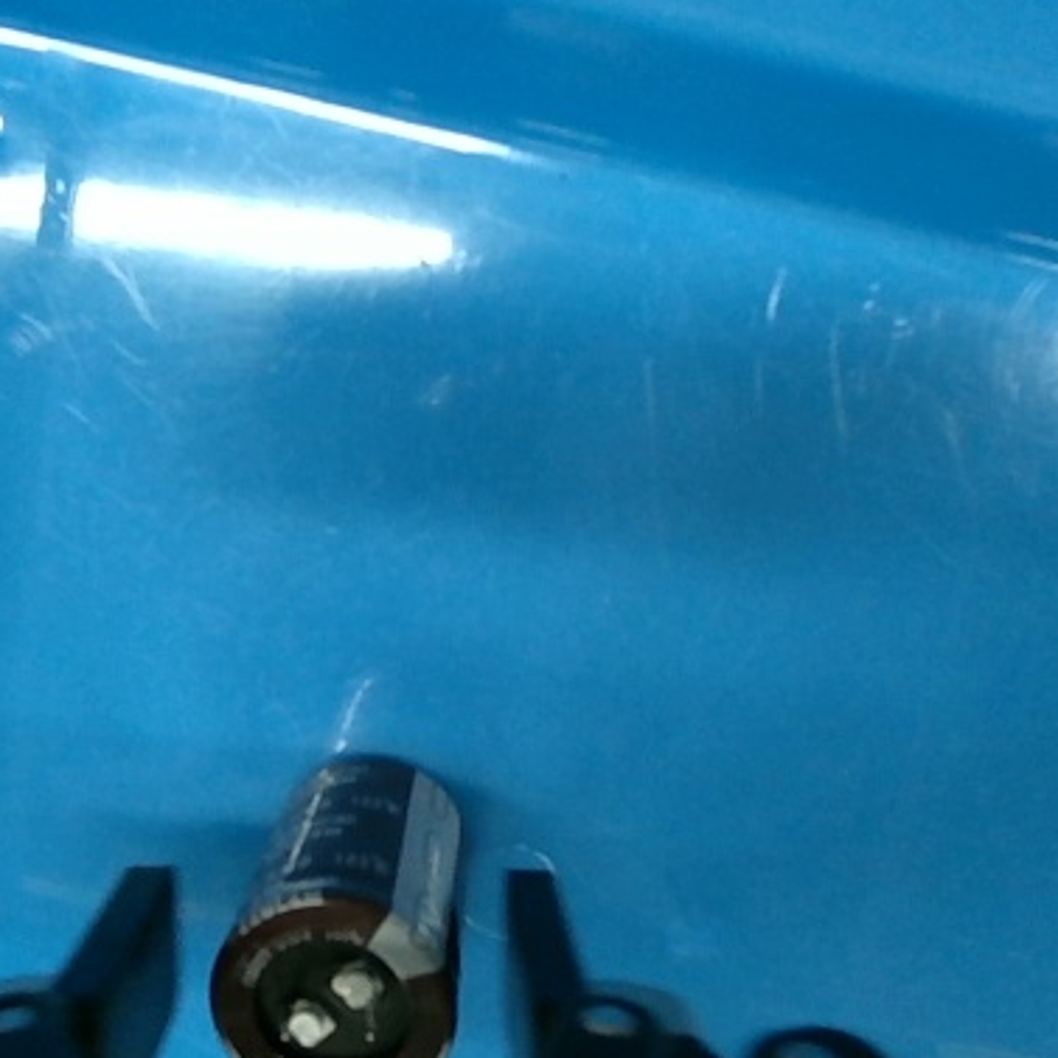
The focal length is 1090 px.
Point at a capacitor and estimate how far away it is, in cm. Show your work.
Location: (346, 924)
Opposite edges: (233, 928), (457, 937)
Span in the image = sqrt((457 - 233)^2 + (937 - 928)^2) = 224 px
Real span: about 2.8 cm
Depth = focal length * real span / span in the image = 1090 * 2.8 / 224 = 13.6 cm
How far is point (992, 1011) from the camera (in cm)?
16.9
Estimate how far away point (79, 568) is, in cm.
16.5
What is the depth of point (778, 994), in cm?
17.2
